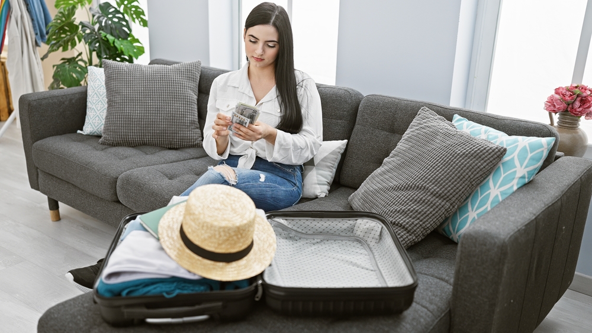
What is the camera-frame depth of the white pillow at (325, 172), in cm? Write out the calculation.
Edge pixels: (330, 140), (309, 198)
Physical size across the line of sight ≈ 26.9 cm
Size in the image = sqrt((330 - 309)^2 + (198 - 140)^2) = 62 px
Focal length ≈ 500 px
Distance from the camera = focal length * physical size / size in the image = 500 * 26.9 / 62 = 216.9 cm
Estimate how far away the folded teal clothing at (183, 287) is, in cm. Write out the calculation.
Edge pixels: (97, 289), (249, 285)
Physical size across the line of sight ≈ 35.5 cm
Size in the image = sqrt((249 - 97)^2 + (289 - 285)^2) = 152 px
Distance from the camera = focal length * physical size / size in the image = 500 * 35.5 / 152 = 116.8 cm
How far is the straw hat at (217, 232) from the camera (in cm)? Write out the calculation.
Edge pixels: (157, 232), (274, 233)
Physical size across the line of sight ≈ 27.9 cm
Size in the image = sqrt((274 - 157)^2 + (233 - 232)^2) = 117 px
Distance from the camera = focal length * physical size / size in the image = 500 * 27.9 / 117 = 119.2 cm
